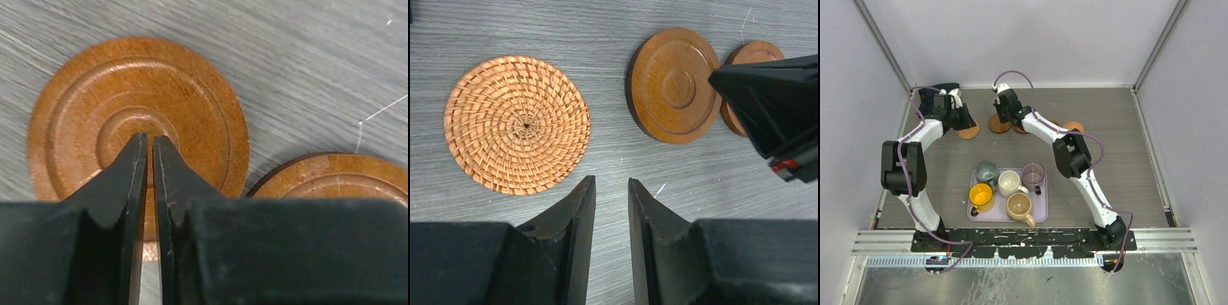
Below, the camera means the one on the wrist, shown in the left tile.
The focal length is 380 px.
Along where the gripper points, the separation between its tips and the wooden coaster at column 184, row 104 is 3 centimetres.
